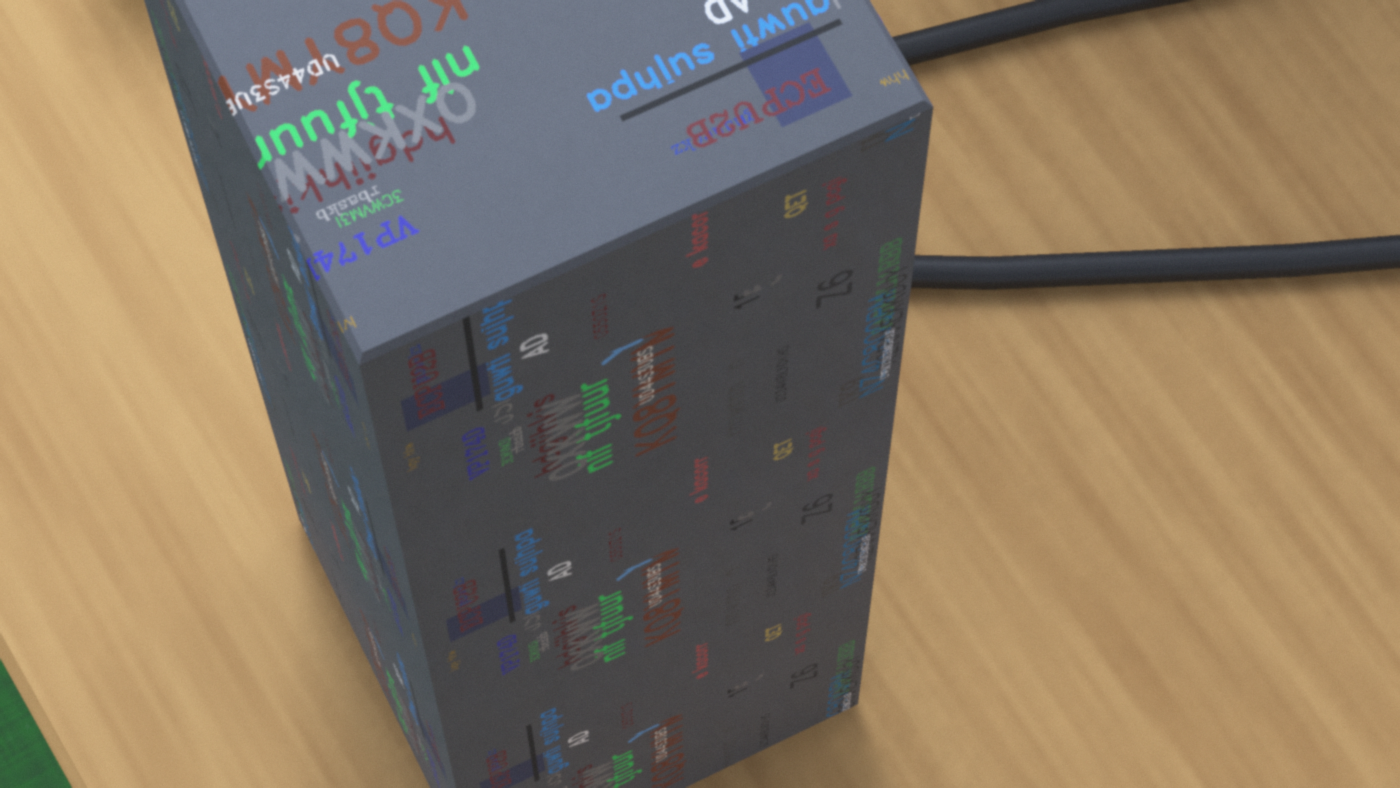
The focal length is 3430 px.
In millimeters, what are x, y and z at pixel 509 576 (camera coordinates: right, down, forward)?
(-23, 22, 419)

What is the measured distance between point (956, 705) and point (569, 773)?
0.237ft

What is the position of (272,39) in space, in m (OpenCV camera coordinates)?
(-0.045, -0.037, 0.362)

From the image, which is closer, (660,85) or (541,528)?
(660,85)

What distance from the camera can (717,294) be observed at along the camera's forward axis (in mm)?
375

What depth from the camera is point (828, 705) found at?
53.3cm

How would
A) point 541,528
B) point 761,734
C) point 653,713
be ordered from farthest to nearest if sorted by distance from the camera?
point 761,734
point 653,713
point 541,528

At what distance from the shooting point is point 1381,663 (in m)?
0.543

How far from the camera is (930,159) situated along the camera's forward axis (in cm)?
57.9

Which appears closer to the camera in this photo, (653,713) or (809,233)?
(809,233)

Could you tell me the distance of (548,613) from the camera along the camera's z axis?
0.437 metres

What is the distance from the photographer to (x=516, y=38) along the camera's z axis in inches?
14.24

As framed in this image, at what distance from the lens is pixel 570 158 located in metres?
0.356

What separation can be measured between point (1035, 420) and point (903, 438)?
2.2cm

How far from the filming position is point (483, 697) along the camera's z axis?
0.453 meters

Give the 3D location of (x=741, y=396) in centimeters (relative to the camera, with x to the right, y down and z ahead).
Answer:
(0.5, 0.0, 40.4)

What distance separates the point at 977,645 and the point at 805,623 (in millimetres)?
61

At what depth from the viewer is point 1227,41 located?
58.8cm

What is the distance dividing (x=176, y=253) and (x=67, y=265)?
18 millimetres

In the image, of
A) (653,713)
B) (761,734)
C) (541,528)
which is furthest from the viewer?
(761,734)

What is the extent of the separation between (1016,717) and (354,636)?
0.106 metres

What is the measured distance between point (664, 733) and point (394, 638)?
0.180 feet

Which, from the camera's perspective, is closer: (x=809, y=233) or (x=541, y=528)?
(x=809, y=233)
